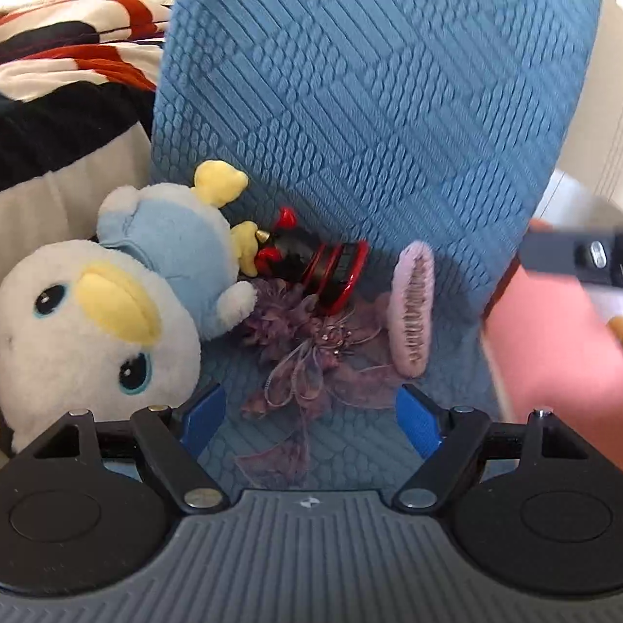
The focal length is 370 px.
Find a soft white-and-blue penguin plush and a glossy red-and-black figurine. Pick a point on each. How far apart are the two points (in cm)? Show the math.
Soft white-and-blue penguin plush: at (118, 301), depth ≈ 14.8 cm
Glossy red-and-black figurine: at (317, 265), depth ≈ 30.1 cm
Offset across the image ≈ 9.7 cm
Depth offset = 30.1 - 14.8 = 15.3 cm
Straight-line distance = sqrt(offset across the image^2 + depth offset^2) = sqrt(9.7^2 + 15.3^2) = 18.1 cm
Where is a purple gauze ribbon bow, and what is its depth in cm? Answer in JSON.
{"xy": [307, 360], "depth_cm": 25.6}
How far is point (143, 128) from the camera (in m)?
0.285
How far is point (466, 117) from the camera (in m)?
0.250
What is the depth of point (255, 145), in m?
0.280
